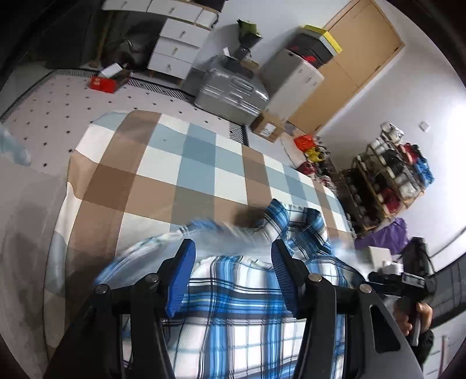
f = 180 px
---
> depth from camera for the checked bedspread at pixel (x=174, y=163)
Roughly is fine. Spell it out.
twenty-five centimetres
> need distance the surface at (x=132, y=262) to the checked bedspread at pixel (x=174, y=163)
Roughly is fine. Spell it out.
sixteen centimetres
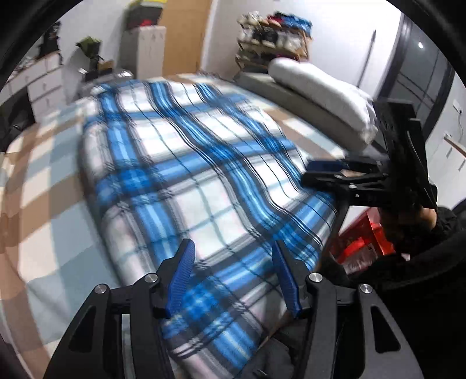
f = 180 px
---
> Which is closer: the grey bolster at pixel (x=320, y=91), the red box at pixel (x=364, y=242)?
the grey bolster
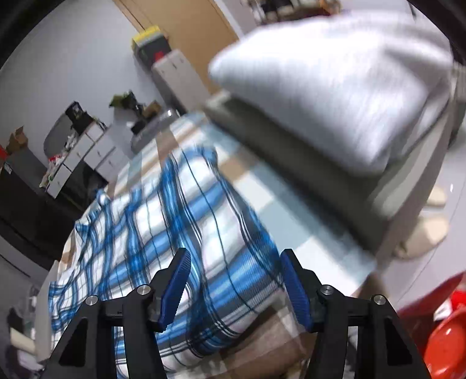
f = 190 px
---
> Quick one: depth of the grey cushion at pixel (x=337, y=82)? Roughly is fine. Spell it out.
eleven centimetres
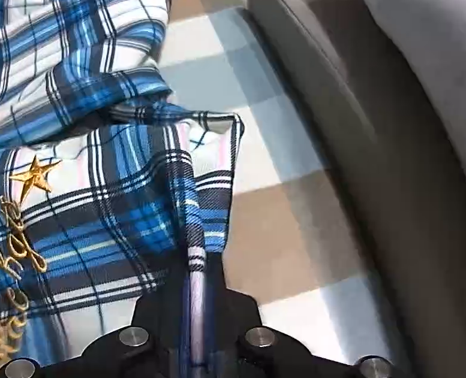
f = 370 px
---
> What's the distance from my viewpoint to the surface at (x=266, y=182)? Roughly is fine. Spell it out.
nineteen centimetres
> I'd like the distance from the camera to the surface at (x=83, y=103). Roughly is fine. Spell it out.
nineteen centimetres
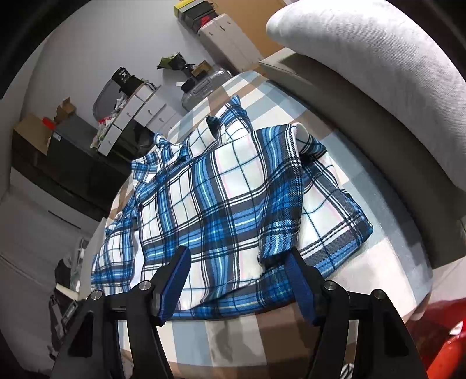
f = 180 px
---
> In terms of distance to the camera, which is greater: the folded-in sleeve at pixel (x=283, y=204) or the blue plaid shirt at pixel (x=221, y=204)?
the blue plaid shirt
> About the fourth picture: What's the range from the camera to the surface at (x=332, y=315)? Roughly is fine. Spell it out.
fifteen centimetres
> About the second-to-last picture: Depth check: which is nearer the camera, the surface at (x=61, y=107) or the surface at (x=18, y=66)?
the surface at (x=61, y=107)
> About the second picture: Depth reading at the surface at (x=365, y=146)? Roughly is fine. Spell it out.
thirty centimetres
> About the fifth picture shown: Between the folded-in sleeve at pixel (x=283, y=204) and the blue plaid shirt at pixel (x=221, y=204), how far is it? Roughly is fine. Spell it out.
seven centimetres
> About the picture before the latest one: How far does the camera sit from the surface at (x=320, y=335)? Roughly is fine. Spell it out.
fifteen centimetres
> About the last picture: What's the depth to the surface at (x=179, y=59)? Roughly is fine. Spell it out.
one hundred twenty centimetres
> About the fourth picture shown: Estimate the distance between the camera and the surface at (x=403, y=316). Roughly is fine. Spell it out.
fifteen centimetres
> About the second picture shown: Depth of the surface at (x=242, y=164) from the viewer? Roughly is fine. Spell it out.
sixteen centimetres
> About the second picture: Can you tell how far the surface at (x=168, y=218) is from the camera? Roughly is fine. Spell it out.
twelve centimetres
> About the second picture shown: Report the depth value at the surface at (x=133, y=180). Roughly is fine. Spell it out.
twelve centimetres
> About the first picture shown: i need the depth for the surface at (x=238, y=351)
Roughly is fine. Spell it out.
fourteen centimetres
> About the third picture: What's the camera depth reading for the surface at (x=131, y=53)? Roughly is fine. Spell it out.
one hundred thirty-one centimetres
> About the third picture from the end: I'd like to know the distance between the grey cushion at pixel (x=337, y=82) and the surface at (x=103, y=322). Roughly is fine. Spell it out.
nineteen centimetres
